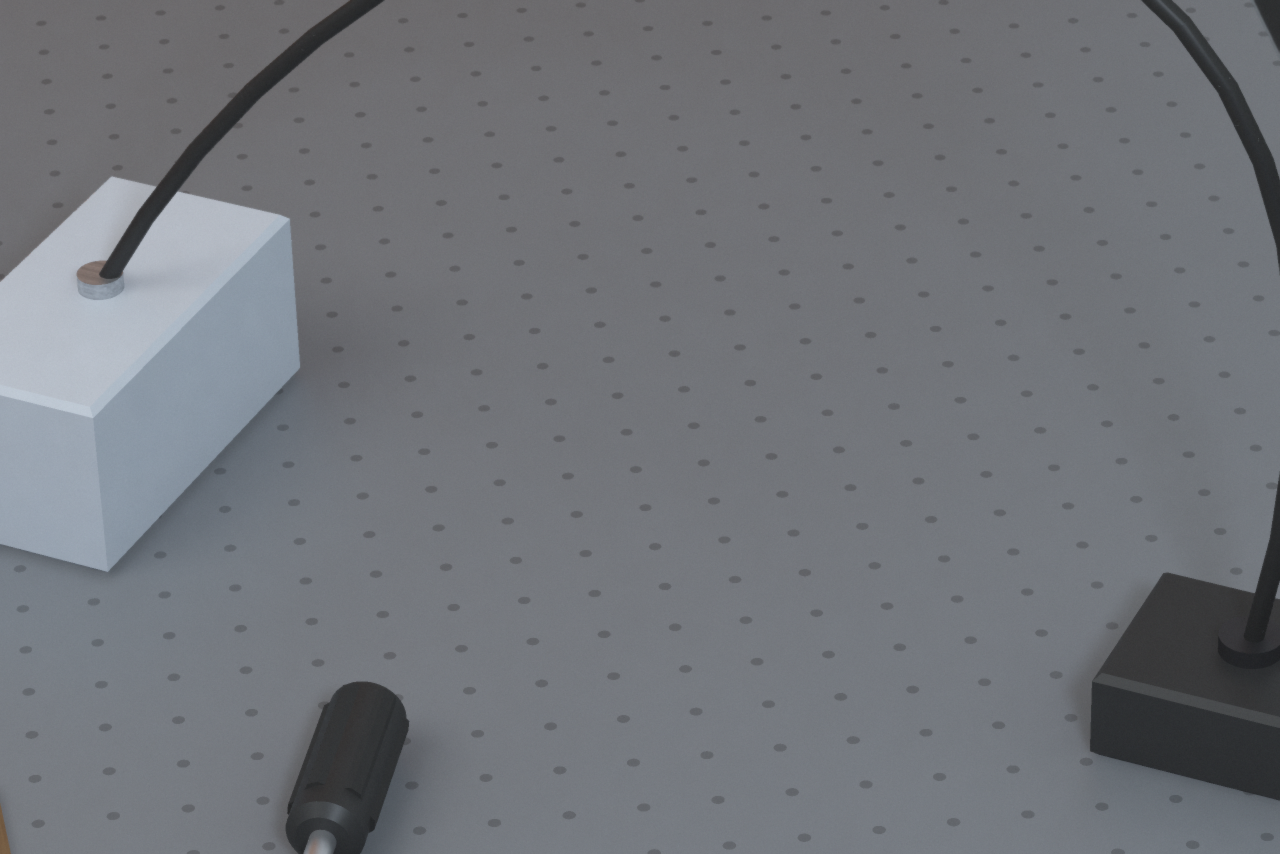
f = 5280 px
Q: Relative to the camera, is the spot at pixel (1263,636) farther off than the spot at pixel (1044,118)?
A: No.
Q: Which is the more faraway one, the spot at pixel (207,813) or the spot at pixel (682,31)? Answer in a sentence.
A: Between the spot at pixel (207,813) and the spot at pixel (682,31), the greater distance from the camera belongs to the spot at pixel (682,31).
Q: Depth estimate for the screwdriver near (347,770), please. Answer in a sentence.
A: From the viewpoint of this photo, the screwdriver near (347,770) is 137 centimetres away.
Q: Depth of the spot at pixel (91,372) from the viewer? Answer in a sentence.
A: The estimated depth of the spot at pixel (91,372) from the camera is 147 centimetres.
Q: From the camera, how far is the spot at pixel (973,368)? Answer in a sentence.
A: The image puts the spot at pixel (973,368) at a depth of 156 centimetres.
